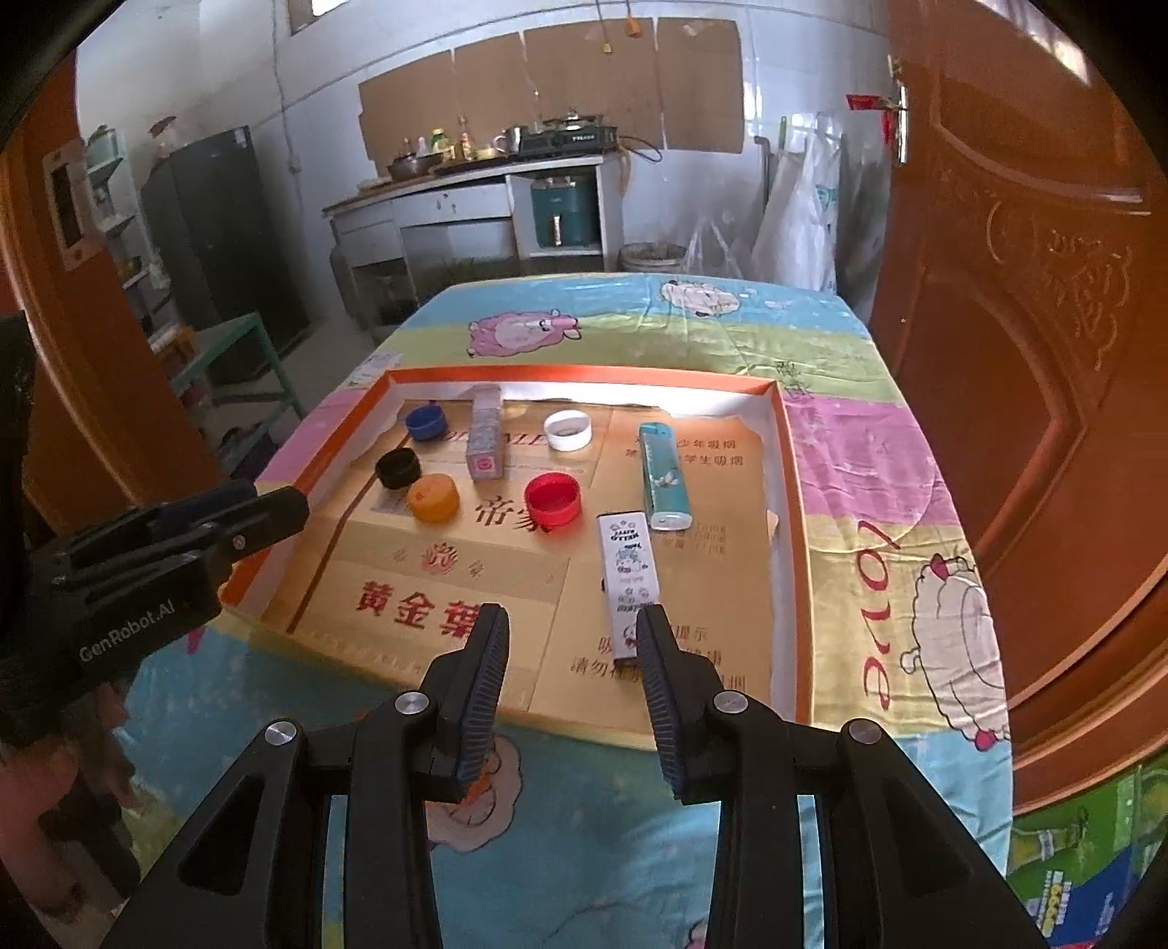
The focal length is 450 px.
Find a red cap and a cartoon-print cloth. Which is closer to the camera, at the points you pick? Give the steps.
Red cap: at (553, 496), depth ~ 25.1 cm
Cartoon-print cloth: at (569, 844), depth ~ 13.8 cm
Depths: 13.8 < 25.1
Answer: cartoon-print cloth
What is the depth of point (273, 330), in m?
2.082
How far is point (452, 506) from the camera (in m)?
0.256
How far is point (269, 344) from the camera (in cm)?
125.8
